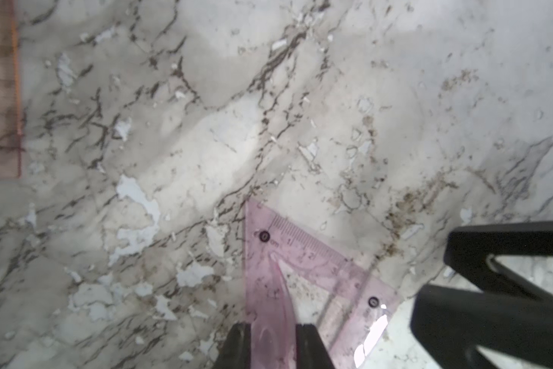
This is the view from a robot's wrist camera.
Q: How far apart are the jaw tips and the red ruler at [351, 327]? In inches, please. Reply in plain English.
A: The distance separating the red ruler at [351, 327] from the fingertips is 1.4in.
